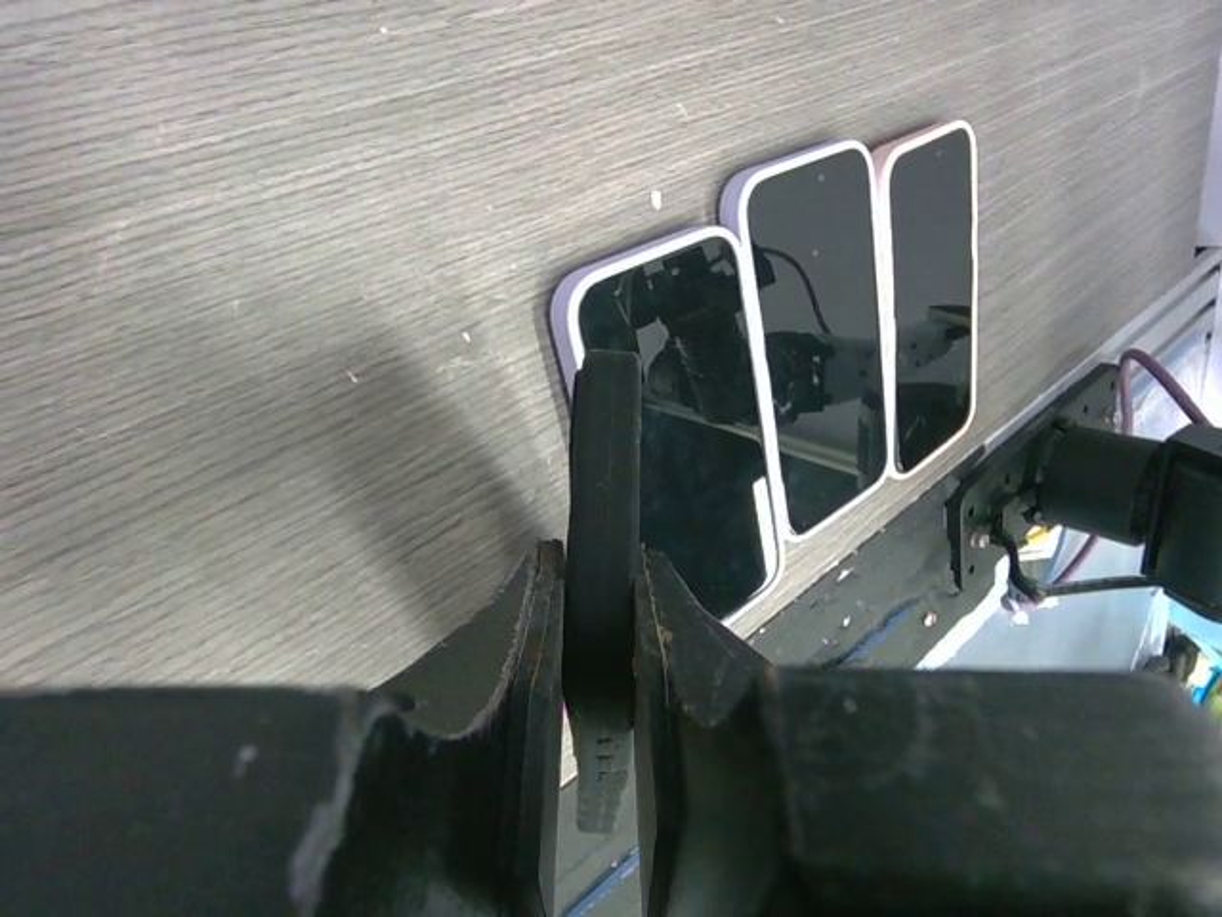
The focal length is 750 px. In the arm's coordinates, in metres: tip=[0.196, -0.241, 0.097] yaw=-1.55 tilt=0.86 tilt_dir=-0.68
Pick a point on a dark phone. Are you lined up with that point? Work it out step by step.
Dark phone: pixel (930, 190)
Spot straight below the gripper: (419, 466)
Gap right in the image ≈ 0.226 m
Gap up in the image ≈ 0.087 m
Image right, in the arm's axes = (cos(yaw), sin(yaw)) = (cos(-1.55), sin(-1.55)) = (0.021, -1.000)
Image up, in the arm's axes = (-sin(yaw), cos(yaw)) = (1.000, 0.021)
Move = gap right * image right + gap up * image up = 0.226 * (0.021, -1.000) + 0.087 * (1.000, 0.021) = (0.092, -0.224) m
Goal = tip + move = (0.196, -0.241) + (0.092, -0.224) = (0.288, -0.465) m
Distance to move = sqrt(0.092^2 + (-0.224)^2) = 0.242 m
Lined up (within 0.02 m)? 0.242 >= 0.02, so no
